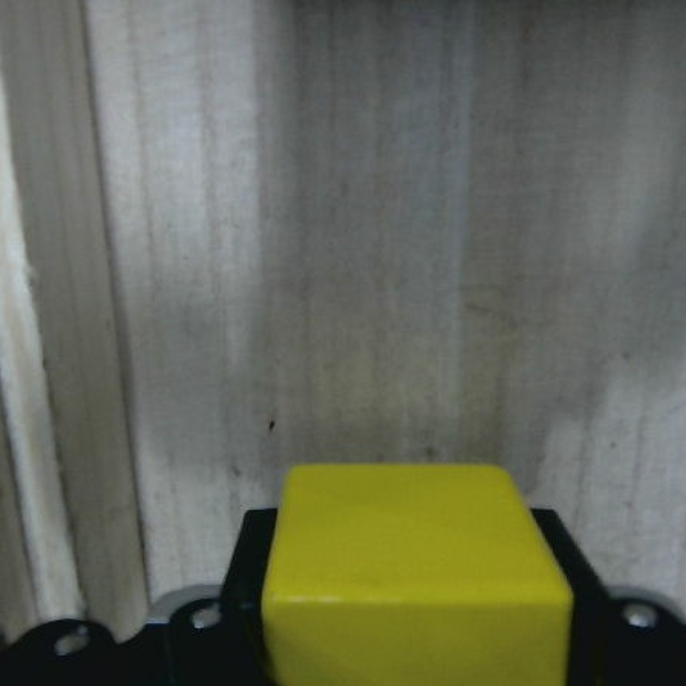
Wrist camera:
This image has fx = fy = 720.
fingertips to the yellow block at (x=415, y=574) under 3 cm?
No
